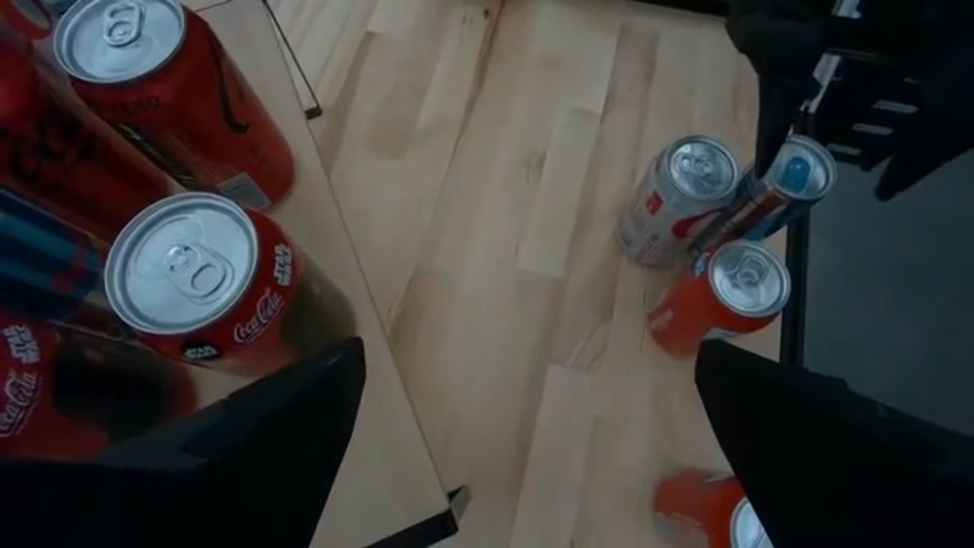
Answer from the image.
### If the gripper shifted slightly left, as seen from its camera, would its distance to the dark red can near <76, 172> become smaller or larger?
smaller

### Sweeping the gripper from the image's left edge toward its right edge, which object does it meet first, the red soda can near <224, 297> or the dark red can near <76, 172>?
the dark red can

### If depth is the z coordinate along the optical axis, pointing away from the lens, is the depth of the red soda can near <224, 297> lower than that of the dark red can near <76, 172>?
yes

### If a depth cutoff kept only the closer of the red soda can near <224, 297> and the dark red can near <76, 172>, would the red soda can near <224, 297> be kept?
yes

